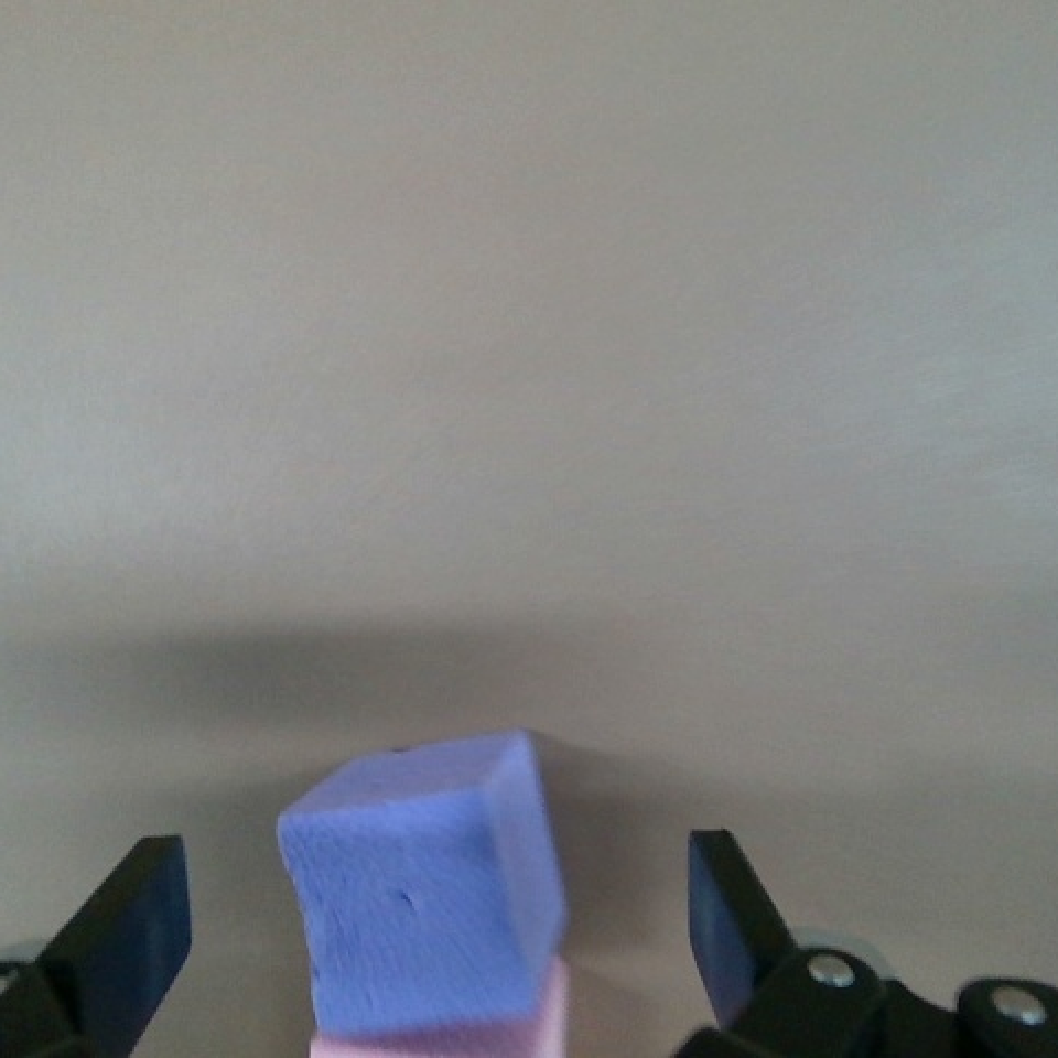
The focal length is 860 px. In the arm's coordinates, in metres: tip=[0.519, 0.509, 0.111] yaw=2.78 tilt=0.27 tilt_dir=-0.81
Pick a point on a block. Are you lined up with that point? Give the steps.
Block: at (419, 849)
Going straight down, the gripper lands at: (477, 799)
Gap right in the image ≈ -0.013 m
Gap up in the image ≈ -0.011 m
Image right, in the arm's axes = (cos(yaw), sin(yaw)) = (cos(2.78), sin(2.78)) = (-0.935, 0.354)
Image up, in the arm's axes = (-sin(yaw), cos(yaw)) = (-0.354, -0.935)
Move = gap right · image right + gap up · image up = -0.013 · (-0.935, 0.354) + (-0.011) · (-0.354, -0.935) = (0.016, 0.006) m
New position = tip + move = (0.519, 0.509) + (0.016, 0.006) = (0.535, 0.515) m
Distance to move = √(0.016² + 0.006²) = 0.017 m
Lined up (within 0.02 m)? 0.017 < 0.02, so yes
